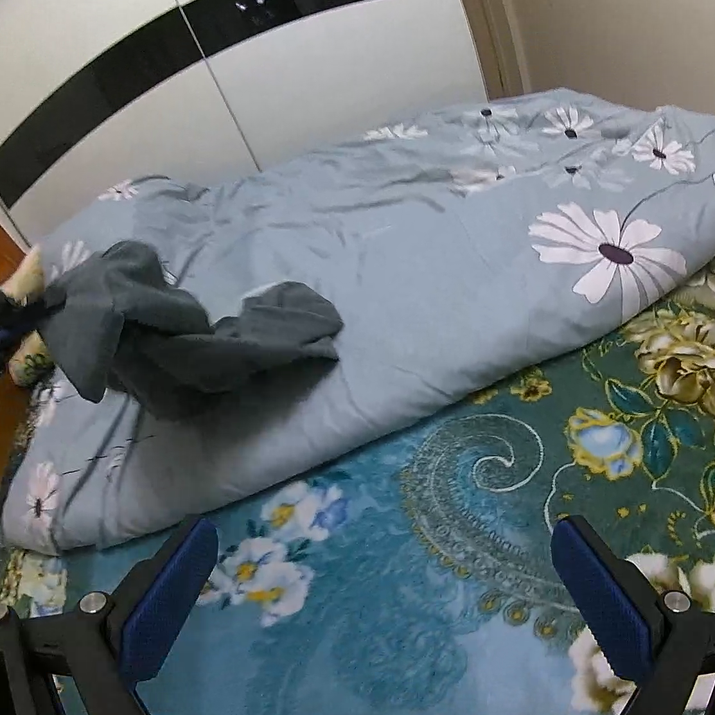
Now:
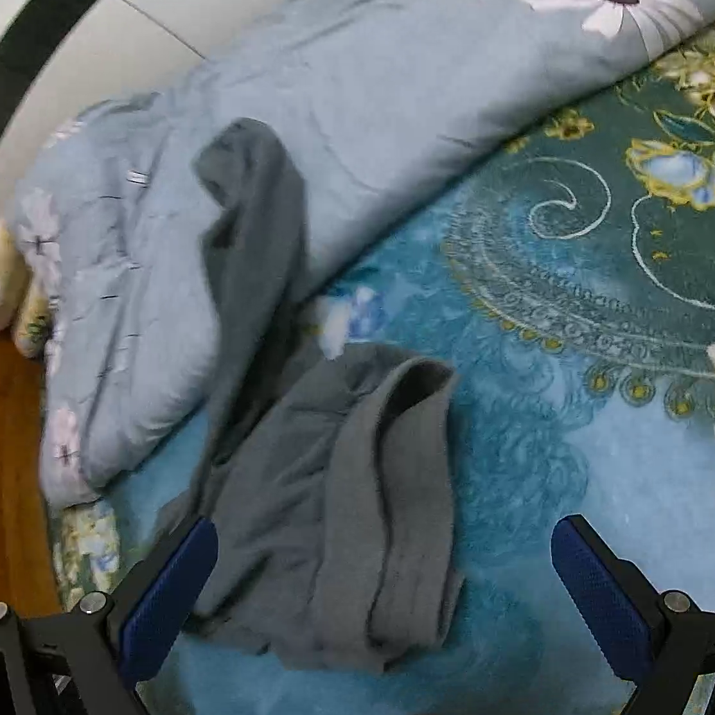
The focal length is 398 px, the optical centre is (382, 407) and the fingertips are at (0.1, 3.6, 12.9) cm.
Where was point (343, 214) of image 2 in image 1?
[332, 424]
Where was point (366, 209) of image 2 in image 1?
[351, 428]
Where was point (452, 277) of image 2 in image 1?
[403, 502]
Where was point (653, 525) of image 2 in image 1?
[507, 707]
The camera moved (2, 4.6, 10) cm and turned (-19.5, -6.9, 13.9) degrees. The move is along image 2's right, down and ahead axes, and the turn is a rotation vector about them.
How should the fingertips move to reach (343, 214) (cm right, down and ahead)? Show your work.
Same point in image 1: (332, 424)
Lens distortion: too large to triangulate
Estimated depth ≈ 29.6 cm
Right of the camera ≈ -3.2 cm
Down from the camera ≈ -15.8 cm
From the fingertips = (right, down, depth) − fingertips = (-3.2, -15.8, 29.6) − (0.1, 3.6, 12.9) = (-3.3, -19.4, 16.7) cm
Would the fingertips close on that exact spot? no
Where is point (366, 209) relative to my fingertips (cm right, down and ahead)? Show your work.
Same point in image 1: (351, 428)
Lens distortion: too large to triangulate
Estimated depth ≈ 29.1 cm
Right of the camera ≈ -1.3 cm
Down from the camera ≈ -16.0 cm
From the fingertips = (right, down, depth) − fingertips = (-1.3, -16.0, 29.1) − (0.1, 3.6, 12.9) = (-1.4, -19.6, 16.2) cm
Would the fingertips close on that exact spot? no
